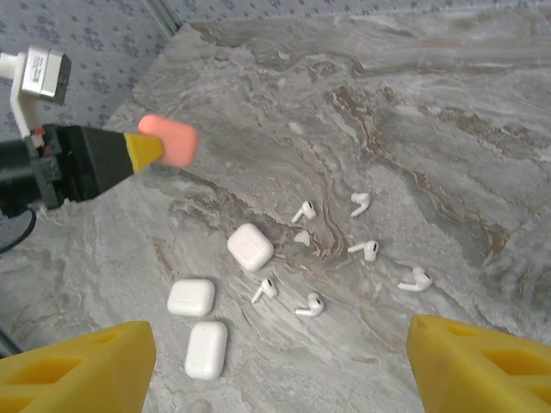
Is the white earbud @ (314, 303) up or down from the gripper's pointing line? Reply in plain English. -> In the end effector's frame, pointing straight at the white earbud @ (314, 303) requires the gripper to move down.
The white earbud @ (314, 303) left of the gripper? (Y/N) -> N
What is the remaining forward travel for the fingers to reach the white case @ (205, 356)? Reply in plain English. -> Looking down the gripper's axis, the fingertips are behind the white case @ (205, 356) by 184 mm.
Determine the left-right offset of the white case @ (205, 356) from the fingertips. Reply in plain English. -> For the fingers to line up with the white case @ (205, 356), the hand should shift 76 mm left.
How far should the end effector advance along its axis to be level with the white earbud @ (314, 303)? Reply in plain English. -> The approach depth from the fingertips to the white earbud @ (314, 303) is about 204 mm.
